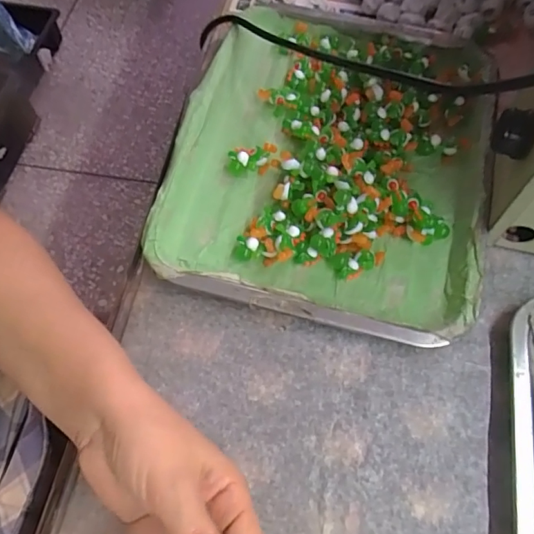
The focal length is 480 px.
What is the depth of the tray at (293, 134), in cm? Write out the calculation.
Edges: (145, 220), (480, 285)
Real size ≈ 27.6 cm
Size in the image = sqrt((480 - 145)^2 + (285 - 220)^2) = 341 px
Distance = focal length * real size / size in the image = 480 * 27.6 / 341 = 38.9 cm
